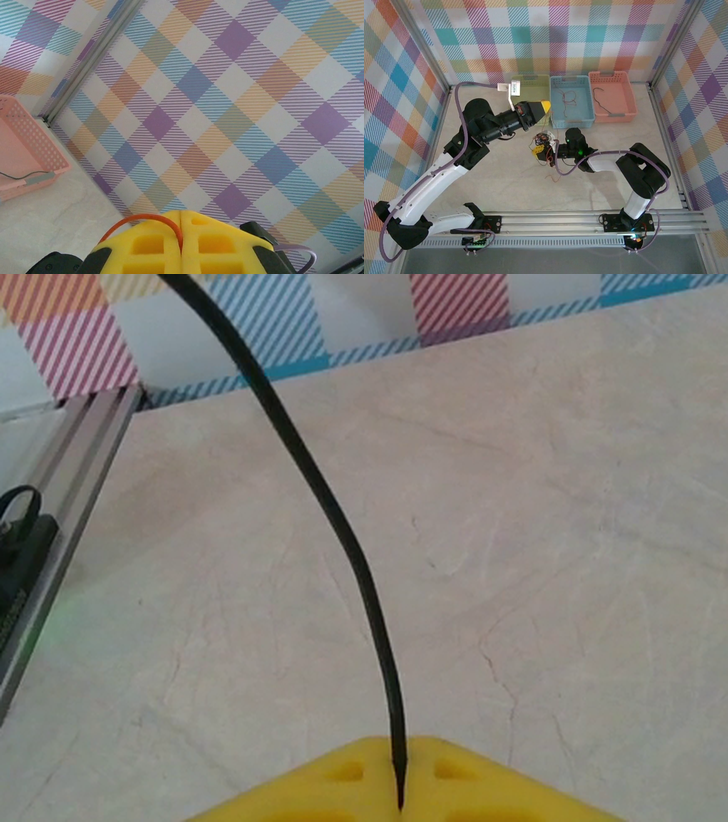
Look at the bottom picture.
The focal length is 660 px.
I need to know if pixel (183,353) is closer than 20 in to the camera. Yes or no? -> no
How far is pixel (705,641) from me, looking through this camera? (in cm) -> Looks like 26.7 cm.
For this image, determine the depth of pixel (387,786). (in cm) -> It's roughly 7.7 cm from the lens.
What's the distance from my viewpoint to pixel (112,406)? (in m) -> Roughly 0.582 m from the viewpoint.
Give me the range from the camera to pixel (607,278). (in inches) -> About 23.0 in from the camera.
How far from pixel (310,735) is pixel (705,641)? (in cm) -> roughly 16.8 cm
